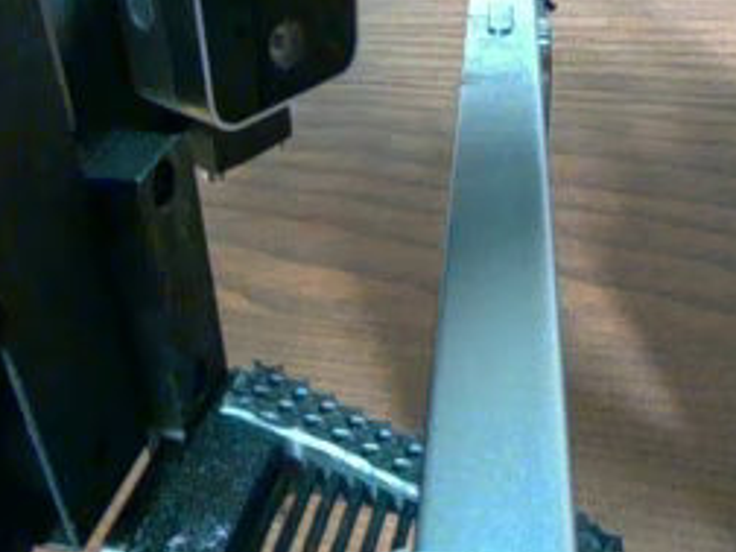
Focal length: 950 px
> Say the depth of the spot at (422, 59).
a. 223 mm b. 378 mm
b
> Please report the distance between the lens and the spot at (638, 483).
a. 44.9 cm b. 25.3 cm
b
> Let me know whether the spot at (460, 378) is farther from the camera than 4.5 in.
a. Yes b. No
b
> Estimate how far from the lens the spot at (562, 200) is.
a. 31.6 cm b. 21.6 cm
a
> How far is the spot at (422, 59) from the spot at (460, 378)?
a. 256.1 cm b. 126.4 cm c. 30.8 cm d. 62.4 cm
c
